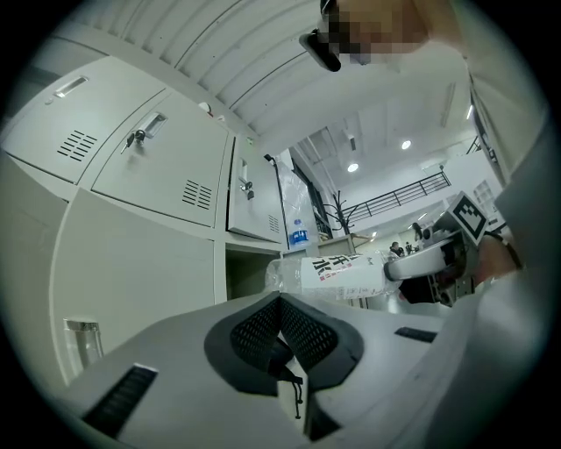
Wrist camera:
Operator: Estimate the true distance between the spot at column 308, row 127 and the spot at column 277, row 275. Measure in mm.
Robot: 1559 mm.
Operator: Camera-to-bottle seen at column 337, row 274 range in mm?
Robot: 148 mm.
Operator: I need the actual distance from the spot at column 180, row 267 to the bottle seen at column 337, row 274, not the on-screen one. Measure in mm.
Robot: 240 mm.
Operator: Is the spot at column 259, row 216 at a shallower depth than the spot at column 241, row 255? Yes or no?
Robot: Yes.
Operator: Distance from camera to the spot at column 308, row 127 minus distance to the spot at column 180, row 267: what is it in mm?
Robot: 1036 mm.
Operator: camera distance: the spot at column 264, row 267 less than the spot at column 266, row 339? Yes or no?
Robot: No.
Operator: 260 mm: is the spot at column 277, row 275 farther than that from the camera? Yes or no?
Robot: No.
